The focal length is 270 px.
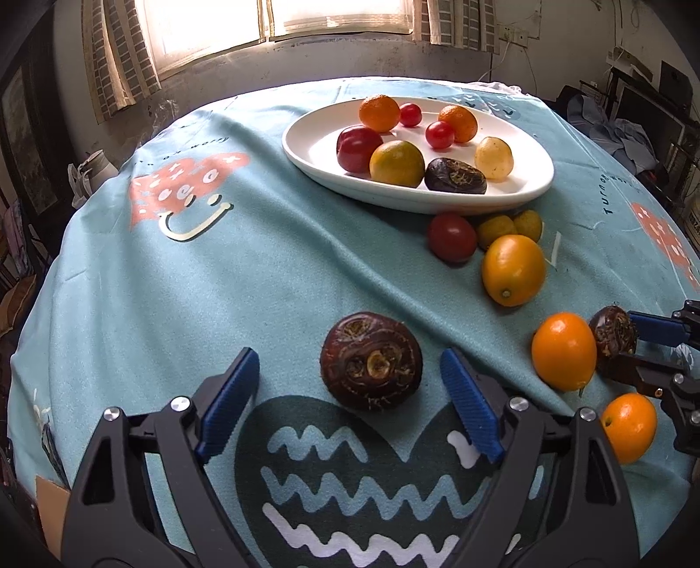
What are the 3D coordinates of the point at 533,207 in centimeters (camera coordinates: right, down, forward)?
(15.2, -5.8, 18.0)

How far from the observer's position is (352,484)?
0.278 feet

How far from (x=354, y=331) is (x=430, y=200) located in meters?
0.085

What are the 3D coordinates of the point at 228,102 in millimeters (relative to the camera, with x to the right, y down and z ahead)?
(-280, -404, 477)

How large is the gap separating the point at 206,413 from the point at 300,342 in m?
0.065

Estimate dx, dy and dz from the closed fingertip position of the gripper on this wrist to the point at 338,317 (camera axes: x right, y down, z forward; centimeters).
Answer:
(-0.6, -1.4, 0.5)

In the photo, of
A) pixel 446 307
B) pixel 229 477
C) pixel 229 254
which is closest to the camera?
pixel 229 477

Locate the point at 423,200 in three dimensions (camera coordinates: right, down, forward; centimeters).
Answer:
(4.1, -4.3, 14.2)

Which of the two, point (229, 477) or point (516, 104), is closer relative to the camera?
point (229, 477)

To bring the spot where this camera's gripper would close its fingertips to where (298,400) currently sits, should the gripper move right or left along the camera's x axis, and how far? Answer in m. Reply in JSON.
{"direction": "left", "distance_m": 0.023}

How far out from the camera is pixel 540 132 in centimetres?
27.7

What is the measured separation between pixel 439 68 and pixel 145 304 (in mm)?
1215

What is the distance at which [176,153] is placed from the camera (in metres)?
0.297

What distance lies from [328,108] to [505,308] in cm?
28.3

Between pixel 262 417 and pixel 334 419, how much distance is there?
0.033 metres

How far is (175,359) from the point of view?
119mm

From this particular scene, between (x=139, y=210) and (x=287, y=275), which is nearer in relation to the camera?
(x=287, y=275)

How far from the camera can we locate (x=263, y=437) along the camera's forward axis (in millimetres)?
98

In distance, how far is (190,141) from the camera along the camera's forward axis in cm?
32.6

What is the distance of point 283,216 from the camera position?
0.176m

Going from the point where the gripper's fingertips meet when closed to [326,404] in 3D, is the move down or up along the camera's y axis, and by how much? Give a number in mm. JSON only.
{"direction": "down", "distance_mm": 21}

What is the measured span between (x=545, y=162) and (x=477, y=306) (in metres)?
0.166

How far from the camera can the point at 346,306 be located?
0.139 metres

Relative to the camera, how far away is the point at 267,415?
0.104m

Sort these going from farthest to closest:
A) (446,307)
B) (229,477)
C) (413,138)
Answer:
(413,138) > (446,307) > (229,477)

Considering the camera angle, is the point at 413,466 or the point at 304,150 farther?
the point at 304,150

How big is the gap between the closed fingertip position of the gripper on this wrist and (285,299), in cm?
4.4
